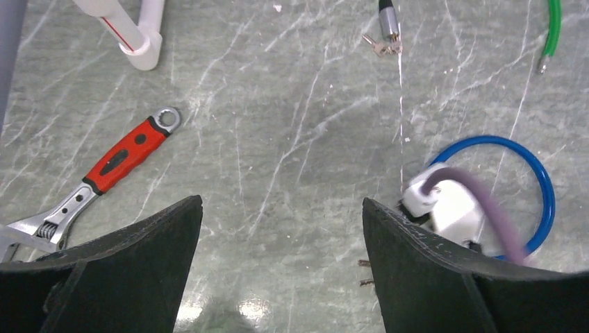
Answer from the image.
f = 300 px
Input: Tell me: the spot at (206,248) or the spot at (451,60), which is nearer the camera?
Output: The spot at (206,248).
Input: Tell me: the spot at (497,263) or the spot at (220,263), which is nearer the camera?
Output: The spot at (497,263).
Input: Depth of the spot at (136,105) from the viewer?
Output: About 0.380 metres.
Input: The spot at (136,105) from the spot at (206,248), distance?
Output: About 0.202 metres.
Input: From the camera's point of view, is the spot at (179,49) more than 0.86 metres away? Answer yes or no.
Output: No.
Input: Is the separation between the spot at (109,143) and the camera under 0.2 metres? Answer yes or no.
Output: No.
